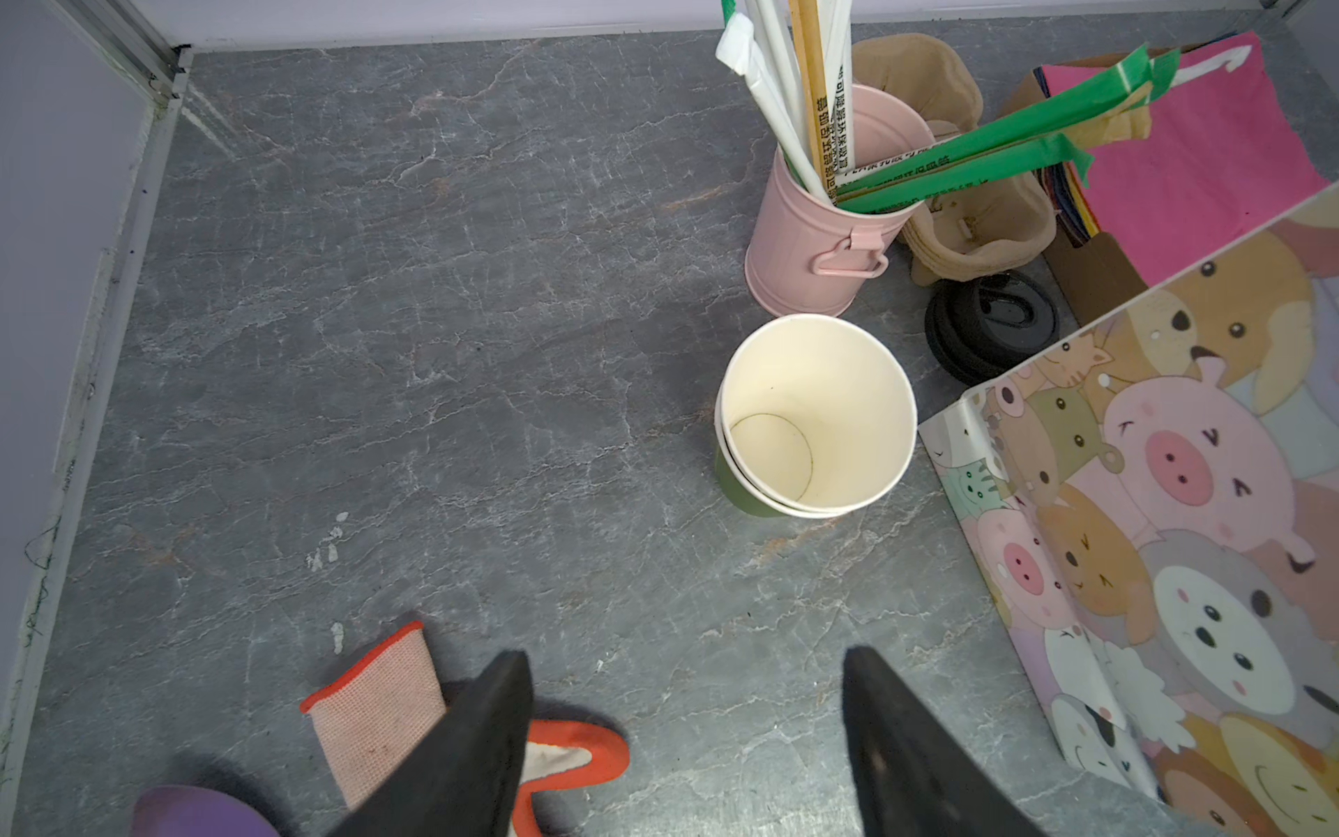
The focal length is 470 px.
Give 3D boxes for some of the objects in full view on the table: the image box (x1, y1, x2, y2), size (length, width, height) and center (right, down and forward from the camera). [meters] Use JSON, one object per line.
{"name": "white paper cup", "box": [718, 314, 917, 517], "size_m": [0.094, 0.063, 0.122], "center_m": [0.076, 0.007, 0.276]}

